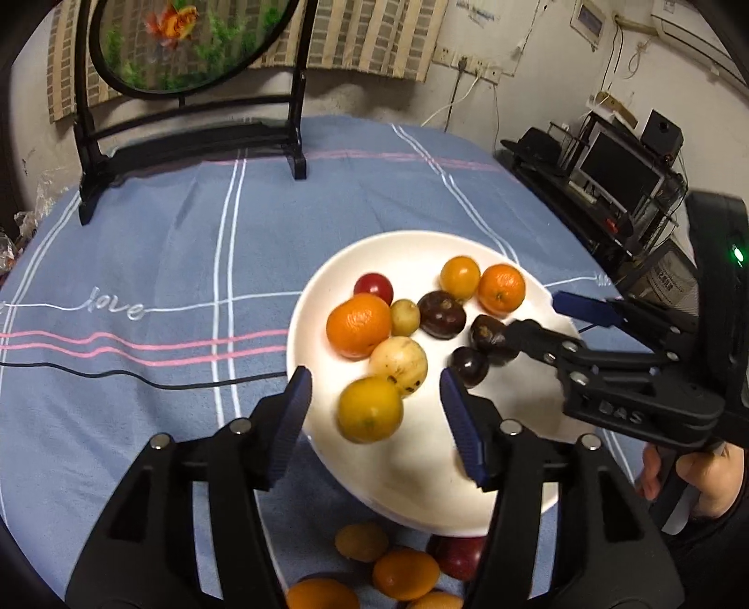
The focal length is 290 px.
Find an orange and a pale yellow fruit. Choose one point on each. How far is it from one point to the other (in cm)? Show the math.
Orange: pixel (357, 326), depth ≈ 17.4 cm
Pale yellow fruit: pixel (399, 358), depth ≈ 16.9 cm
Offset across the image ≈ 3.1 cm
Depth offset = 17.4 − 16.9 = 0.5 cm
Straight-line distance = √(offset across the image² + depth offset²) = √(3.1² + 0.5²) = 3.1 cm
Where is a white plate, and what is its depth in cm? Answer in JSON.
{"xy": [407, 476], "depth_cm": 15.0}
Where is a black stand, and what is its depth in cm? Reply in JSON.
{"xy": [211, 136], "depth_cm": 31.9}
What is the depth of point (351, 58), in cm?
69.5
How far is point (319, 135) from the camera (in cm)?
45.7
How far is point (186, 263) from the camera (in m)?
0.23
